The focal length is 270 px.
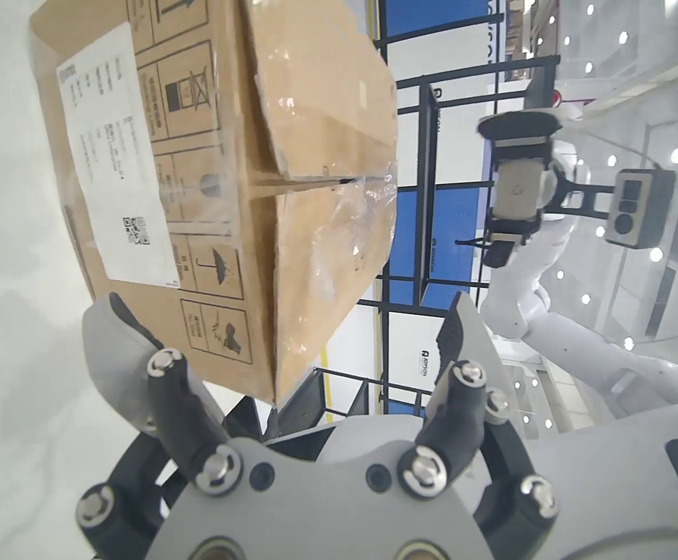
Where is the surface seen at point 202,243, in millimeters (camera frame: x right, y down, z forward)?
(-68, -18, 130)

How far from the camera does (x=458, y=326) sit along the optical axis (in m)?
0.109

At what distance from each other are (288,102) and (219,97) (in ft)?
0.104

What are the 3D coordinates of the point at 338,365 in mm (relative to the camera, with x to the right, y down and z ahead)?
(-5, 741, 2367)

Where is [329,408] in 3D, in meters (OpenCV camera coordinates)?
(-0.073, 1.035, 2.170)

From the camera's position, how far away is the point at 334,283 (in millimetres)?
206

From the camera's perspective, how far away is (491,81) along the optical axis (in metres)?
2.486

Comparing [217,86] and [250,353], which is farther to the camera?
[250,353]

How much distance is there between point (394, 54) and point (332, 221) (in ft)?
10.719

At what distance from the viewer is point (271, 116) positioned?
0.364 ft

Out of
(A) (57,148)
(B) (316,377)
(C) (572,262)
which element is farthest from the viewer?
(C) (572,262)

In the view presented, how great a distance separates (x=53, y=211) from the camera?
159mm

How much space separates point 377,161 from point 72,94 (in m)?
0.242

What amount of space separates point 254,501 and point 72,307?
0.215 m

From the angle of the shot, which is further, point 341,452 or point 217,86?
point 341,452

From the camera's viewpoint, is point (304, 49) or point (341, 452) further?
point (341, 452)

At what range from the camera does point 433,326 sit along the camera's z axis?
332.7cm

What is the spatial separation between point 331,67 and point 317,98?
3.3 cm

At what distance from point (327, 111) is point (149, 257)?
136 mm

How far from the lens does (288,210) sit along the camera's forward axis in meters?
0.124

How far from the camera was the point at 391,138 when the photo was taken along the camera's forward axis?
1.109 feet

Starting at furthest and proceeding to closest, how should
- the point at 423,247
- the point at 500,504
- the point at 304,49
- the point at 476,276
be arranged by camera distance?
the point at 476,276 → the point at 423,247 → the point at 304,49 → the point at 500,504

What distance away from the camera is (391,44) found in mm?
2571
